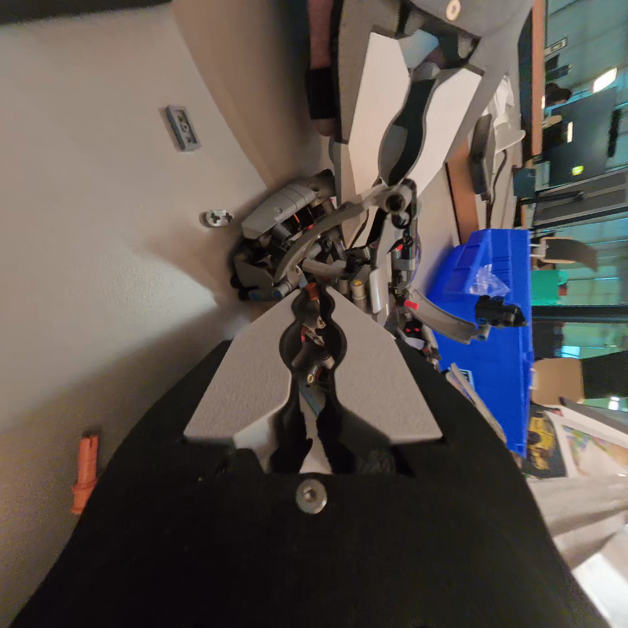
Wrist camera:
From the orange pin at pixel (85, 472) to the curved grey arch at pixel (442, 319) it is 22 cm.
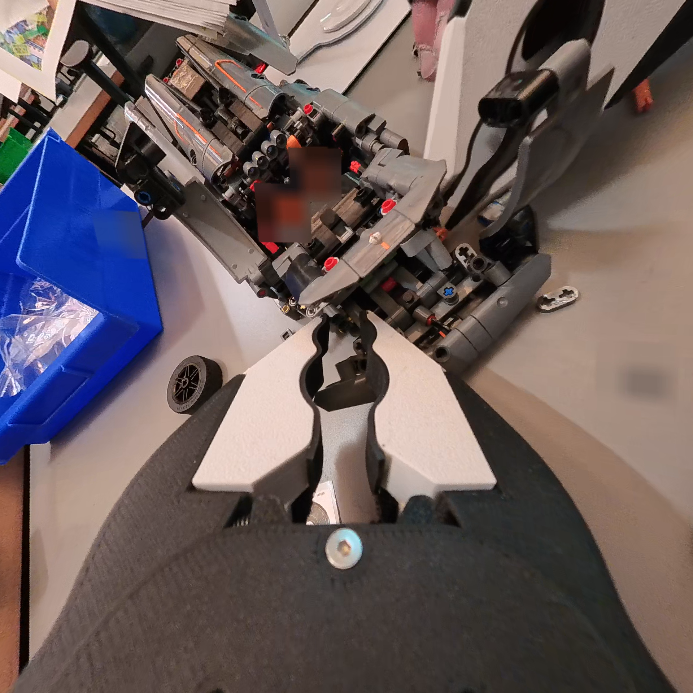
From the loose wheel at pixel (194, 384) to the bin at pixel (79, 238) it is 17 cm.
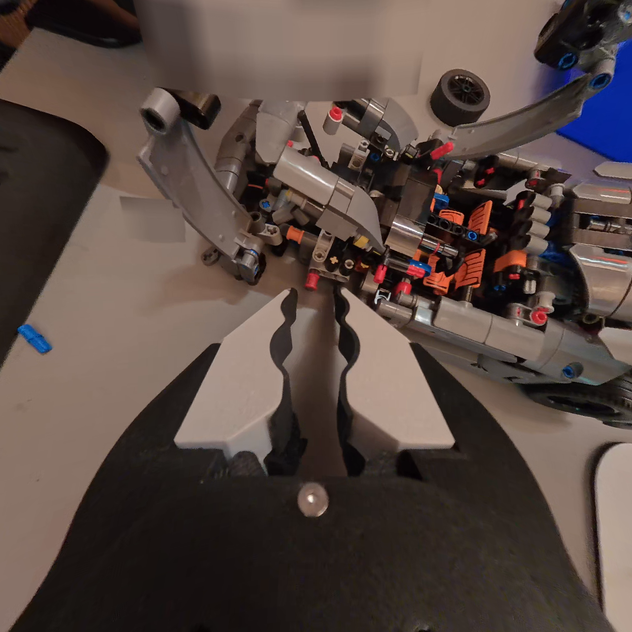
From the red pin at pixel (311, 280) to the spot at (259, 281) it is 3 cm.
